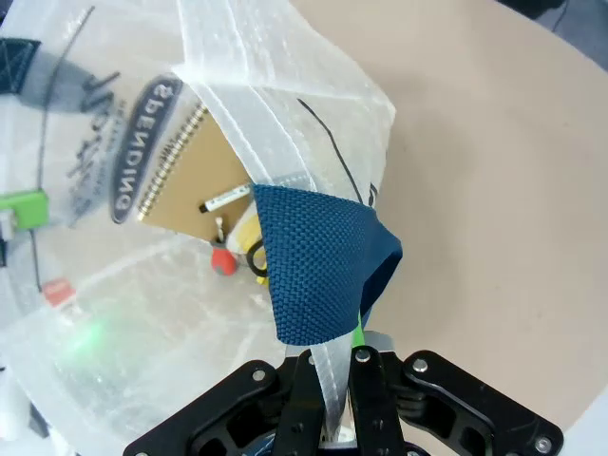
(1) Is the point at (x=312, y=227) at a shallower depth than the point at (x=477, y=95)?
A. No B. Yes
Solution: B.
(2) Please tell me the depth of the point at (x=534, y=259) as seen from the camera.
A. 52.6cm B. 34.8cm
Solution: B.
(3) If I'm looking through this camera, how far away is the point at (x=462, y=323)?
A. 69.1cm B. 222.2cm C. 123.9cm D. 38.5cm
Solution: D.
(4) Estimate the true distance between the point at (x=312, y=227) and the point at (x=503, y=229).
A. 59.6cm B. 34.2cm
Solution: B.
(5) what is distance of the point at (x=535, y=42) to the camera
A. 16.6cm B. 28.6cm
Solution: B.
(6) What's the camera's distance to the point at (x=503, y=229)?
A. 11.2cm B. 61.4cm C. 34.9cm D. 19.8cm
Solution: C.
